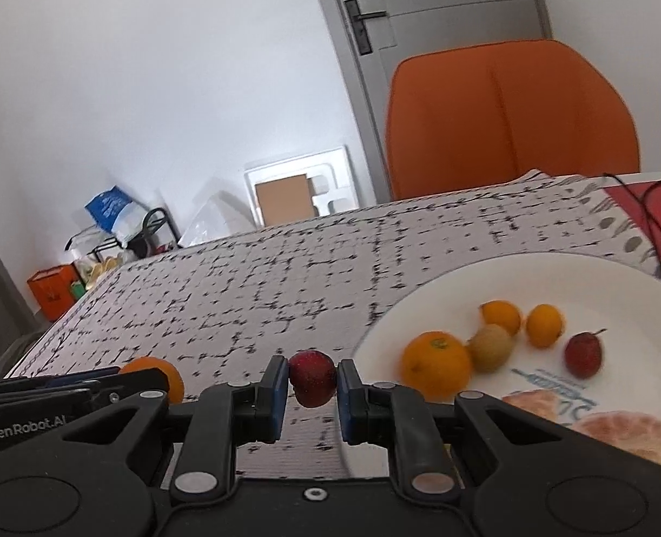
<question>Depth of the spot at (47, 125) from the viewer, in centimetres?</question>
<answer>Around 170.2 centimetres.</answer>
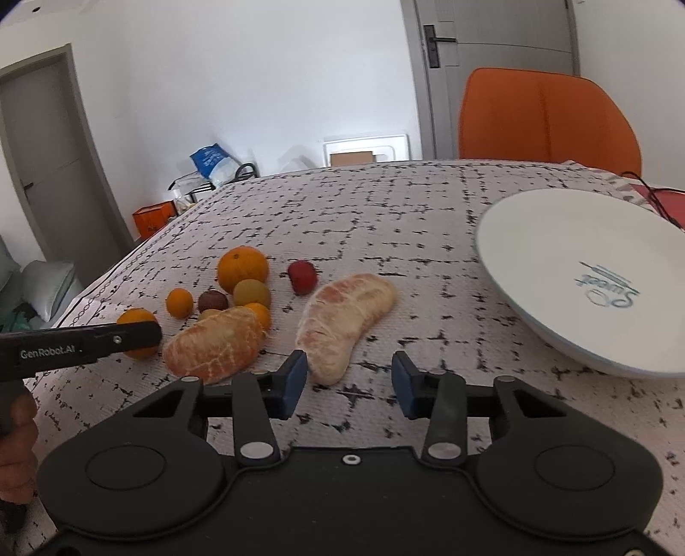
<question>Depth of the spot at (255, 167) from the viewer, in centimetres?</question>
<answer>Around 185.8 centimetres.</answer>
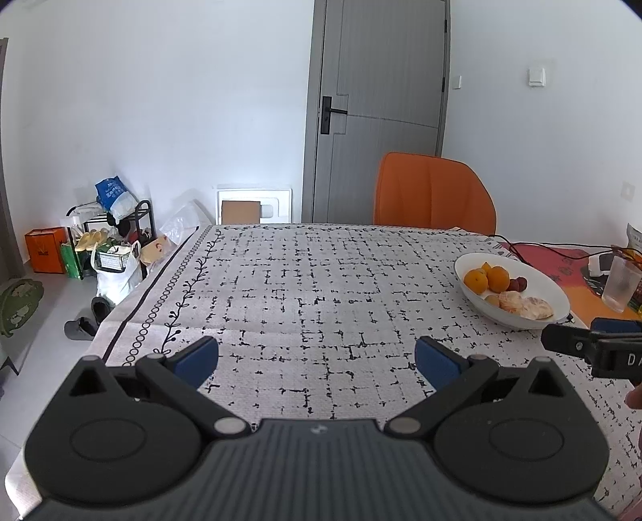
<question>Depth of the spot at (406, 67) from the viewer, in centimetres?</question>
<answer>Around 148.9 centimetres.</answer>
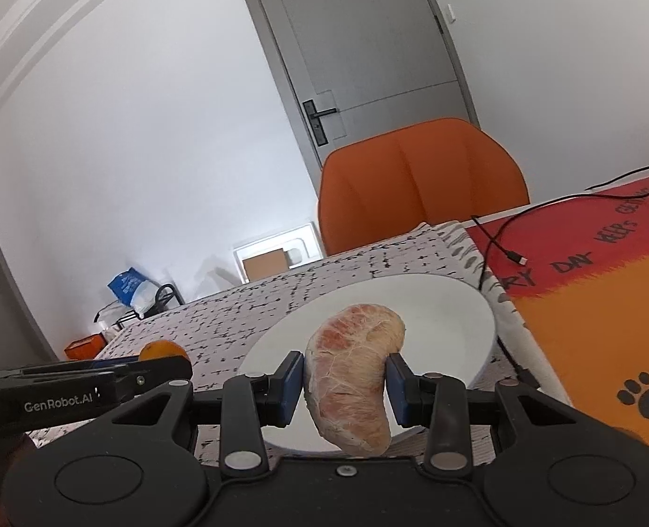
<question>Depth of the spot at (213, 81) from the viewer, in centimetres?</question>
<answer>Around 157.8 centimetres.</answer>
